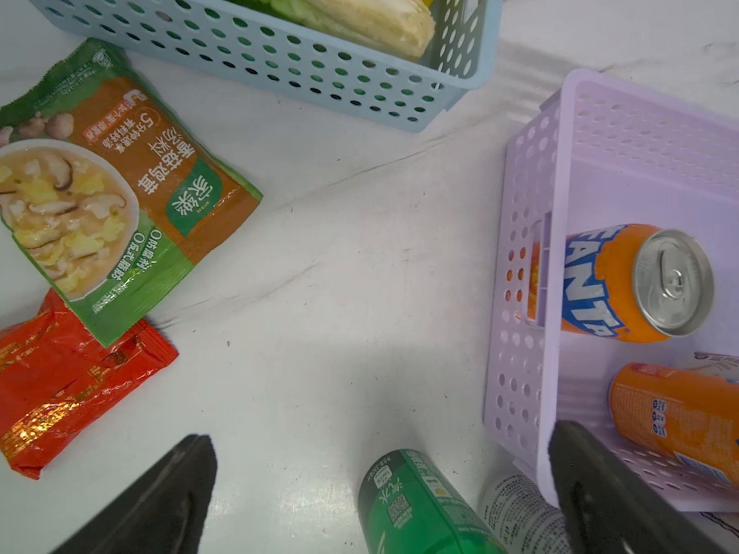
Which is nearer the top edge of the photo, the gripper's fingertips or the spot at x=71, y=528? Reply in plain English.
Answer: The gripper's fingertips are closer to the top edge than the spot at x=71, y=528.
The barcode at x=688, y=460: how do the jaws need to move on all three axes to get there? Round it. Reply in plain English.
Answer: Using the gripper's own axes, the move from the fingertips to the barcode at x=688, y=460 is 22 cm to the right, 13 cm down and 8 cm forward.
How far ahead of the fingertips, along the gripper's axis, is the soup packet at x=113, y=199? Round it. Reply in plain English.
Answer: Along the tool axis, the soup packet at x=113, y=199 sits beyond the tool tip by 14 cm.
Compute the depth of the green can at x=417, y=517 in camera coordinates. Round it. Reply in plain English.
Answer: The green can at x=417, y=517 lies at roughly 18 cm from the camera.
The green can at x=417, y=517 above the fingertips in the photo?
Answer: No.
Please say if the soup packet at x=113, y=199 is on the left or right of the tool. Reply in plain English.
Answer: From the hand's current position, the soup packet at x=113, y=199 is to the left.
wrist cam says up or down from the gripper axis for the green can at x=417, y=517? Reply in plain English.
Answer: In image space, the end effector points at the green can at x=417, y=517 after moving down.
